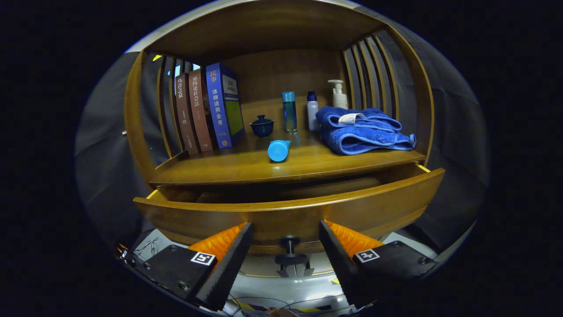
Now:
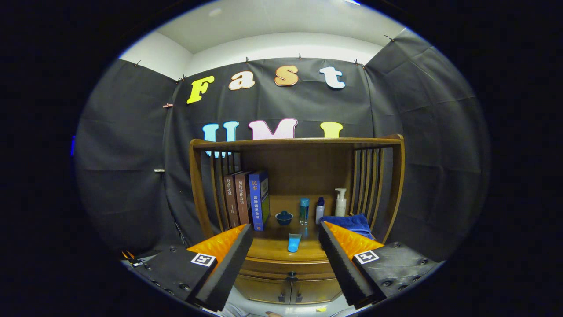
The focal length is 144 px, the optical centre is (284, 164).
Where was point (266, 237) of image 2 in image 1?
[236, 152]
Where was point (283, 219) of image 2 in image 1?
[261, 125]
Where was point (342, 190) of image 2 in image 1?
[338, 81]
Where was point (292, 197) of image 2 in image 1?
[271, 101]
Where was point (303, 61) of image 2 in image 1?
out of view
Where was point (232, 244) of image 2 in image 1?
on the gripper
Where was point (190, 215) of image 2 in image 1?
hidden
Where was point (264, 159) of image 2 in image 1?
[230, 65]
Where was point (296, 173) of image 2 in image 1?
[273, 72]
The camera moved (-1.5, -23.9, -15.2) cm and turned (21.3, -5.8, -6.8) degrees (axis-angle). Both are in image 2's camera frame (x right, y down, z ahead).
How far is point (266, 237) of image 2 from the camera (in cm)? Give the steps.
In image 1: (236, 152)
Lens distortion: too large to triangulate
Depth: about 47.2 cm
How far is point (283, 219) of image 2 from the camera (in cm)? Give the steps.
In image 1: (261, 125)
Lens distortion: too large to triangulate
Depth: about 54.6 cm
